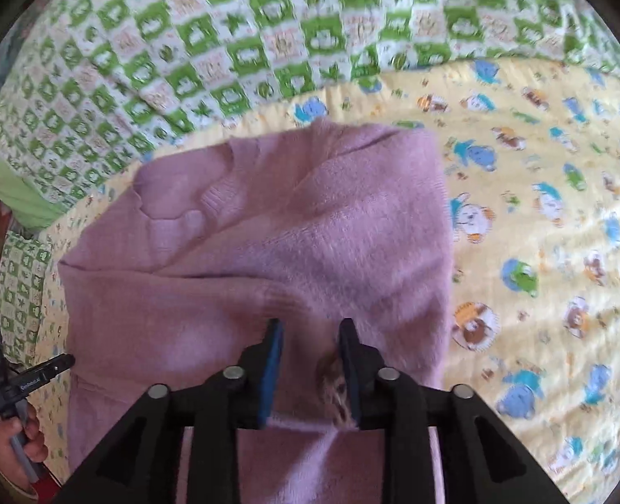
The spot at pixel (485,88) and the spot at pixel (105,205): which of them is farther from the lens? Use a full sentence.
Answer:
Of the spot at pixel (485,88) and the spot at pixel (105,205), the one with the larger depth is the spot at pixel (105,205).
Tell me the distance from the viewpoint to the spot at pixel (413,113). Tell me briefly.
Answer:
The depth of the spot at pixel (413,113) is 18.8 cm.
Give me the range from the camera to the spot at pixel (379,303). Tell me briefly.
Answer:
The spot at pixel (379,303) sits 12.8 cm from the camera.
I need to know which is nearer the camera, the spot at pixel (509,336) or the spot at pixel (493,152). Use a full sentence.
Answer:
In the comparison between the spot at pixel (509,336) and the spot at pixel (493,152), the closer to the camera is the spot at pixel (509,336).
Camera distance of the spot at pixel (414,258)? Use a full sentence.
Answer:
From where the picture was taken, the spot at pixel (414,258) is about 12.7 cm away.
Tell me how far it is between the spot at pixel (493,152) and the spot at pixel (414,258). Use a full sentence.
Answer:
Taking depth into account, the spot at pixel (493,152) and the spot at pixel (414,258) are 11.9 cm apart.
